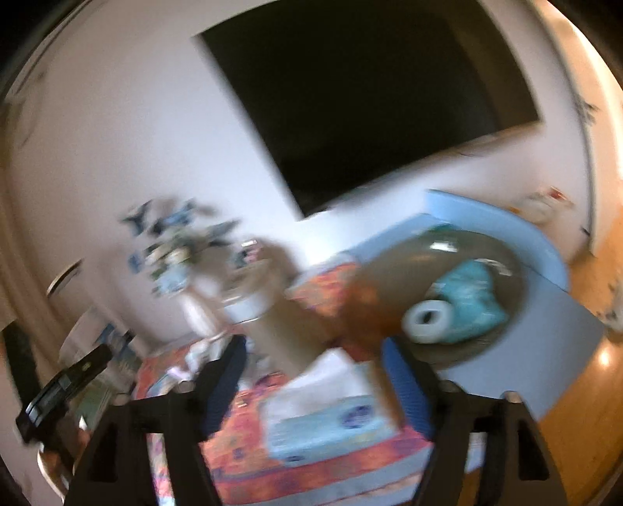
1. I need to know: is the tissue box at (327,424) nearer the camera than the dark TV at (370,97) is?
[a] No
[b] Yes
[b]
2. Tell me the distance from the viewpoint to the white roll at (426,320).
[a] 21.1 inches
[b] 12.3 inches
[b]
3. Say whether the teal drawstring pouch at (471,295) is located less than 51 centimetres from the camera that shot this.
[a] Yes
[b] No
[a]
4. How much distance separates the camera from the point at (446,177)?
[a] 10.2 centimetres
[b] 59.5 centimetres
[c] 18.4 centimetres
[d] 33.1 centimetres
[b]
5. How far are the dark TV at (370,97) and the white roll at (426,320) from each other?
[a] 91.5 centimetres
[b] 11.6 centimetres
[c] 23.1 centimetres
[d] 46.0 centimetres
[d]
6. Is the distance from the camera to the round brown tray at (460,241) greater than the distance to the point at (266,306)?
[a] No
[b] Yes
[b]
